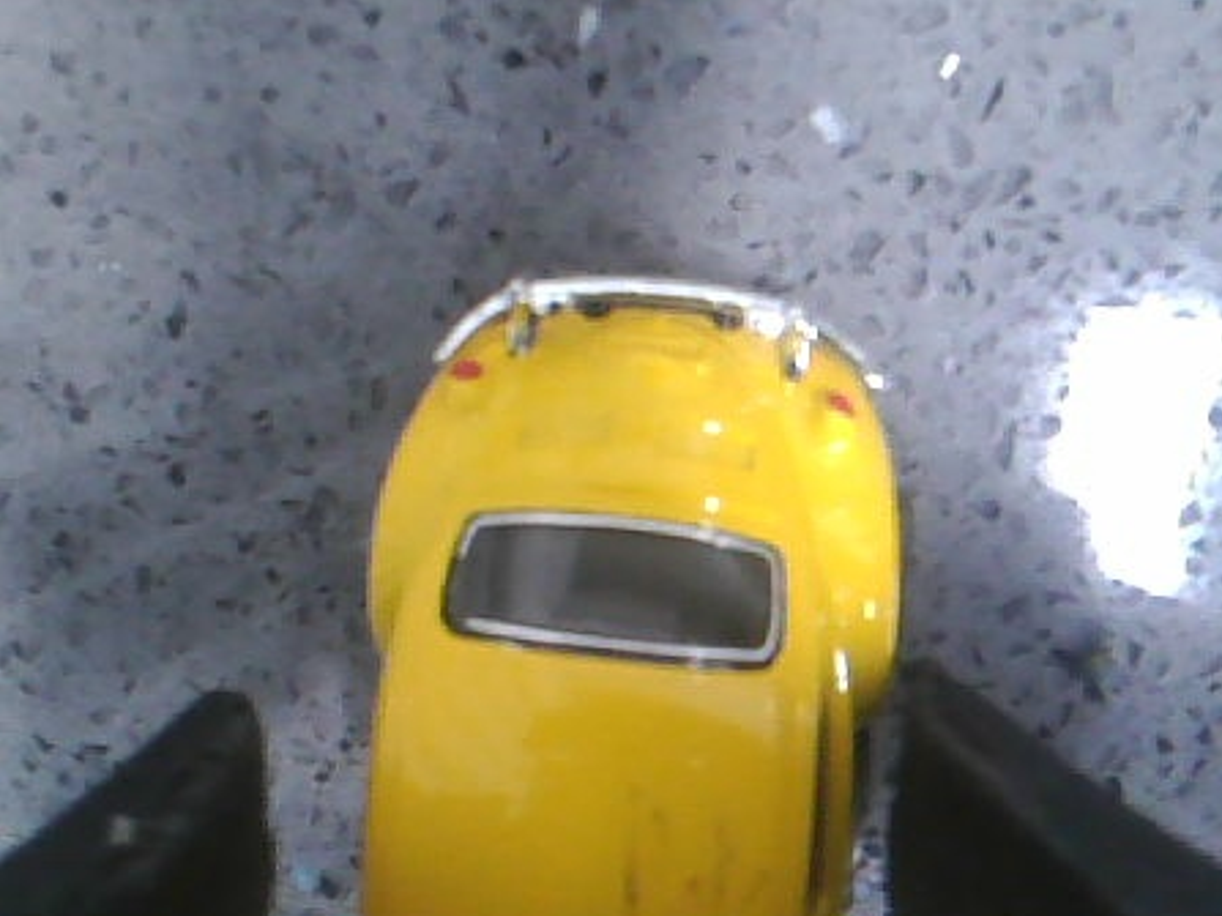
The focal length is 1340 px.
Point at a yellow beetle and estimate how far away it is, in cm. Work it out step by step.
Position in the image: (635, 548)
Opposite edges: (377, 719), (855, 748)
Size in pixels = sqrt((855 - 377)**2 + (748 - 719)**2) = 479 px
Actual size ~ 3.6 cm
Depth = focal length * actual size / size in pixels = 1340 * 3.6 / 479 = 10.1 cm
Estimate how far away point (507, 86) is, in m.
0.129
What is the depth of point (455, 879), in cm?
9.8
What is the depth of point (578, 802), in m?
0.098
